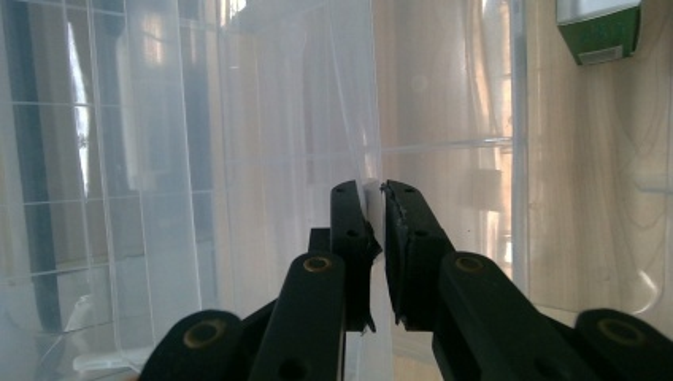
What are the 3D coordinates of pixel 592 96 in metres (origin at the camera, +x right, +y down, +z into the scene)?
(0.161, -0.059, 0.215)

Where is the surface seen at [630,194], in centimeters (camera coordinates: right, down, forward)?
(17.9, 0.3, 20.8)

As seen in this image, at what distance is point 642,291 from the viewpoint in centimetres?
21.0

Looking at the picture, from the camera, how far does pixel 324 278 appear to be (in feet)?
0.22

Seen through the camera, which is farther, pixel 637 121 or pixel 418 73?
pixel 418 73

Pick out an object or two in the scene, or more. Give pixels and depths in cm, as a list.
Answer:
- carton (599,27): 15.4 cm

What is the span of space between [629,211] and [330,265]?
0.744ft

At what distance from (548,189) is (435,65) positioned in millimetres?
127

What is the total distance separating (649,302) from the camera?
8.20 inches

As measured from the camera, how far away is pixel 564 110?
0.740 feet

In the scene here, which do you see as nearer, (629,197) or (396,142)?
(629,197)

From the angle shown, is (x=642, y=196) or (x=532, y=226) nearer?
(x=642, y=196)

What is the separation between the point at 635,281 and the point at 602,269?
1.7 centimetres

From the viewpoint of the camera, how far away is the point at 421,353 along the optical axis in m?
0.31

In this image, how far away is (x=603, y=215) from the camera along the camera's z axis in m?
0.22

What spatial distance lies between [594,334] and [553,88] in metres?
0.22

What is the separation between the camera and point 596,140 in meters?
0.22

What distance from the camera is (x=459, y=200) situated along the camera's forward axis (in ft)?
0.91
